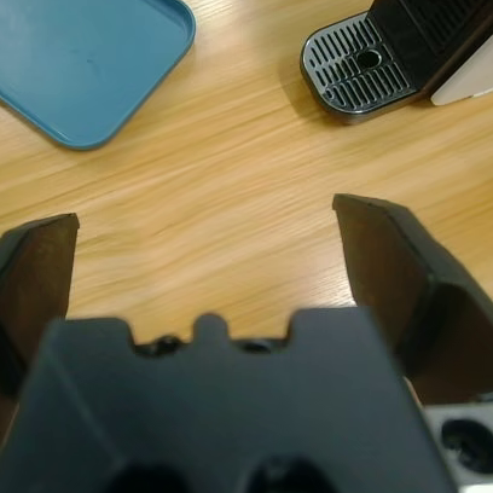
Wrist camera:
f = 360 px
- gripper aperture needed for the drip tray at pixel (353,73)? No need to be exact.
- about 7 cm
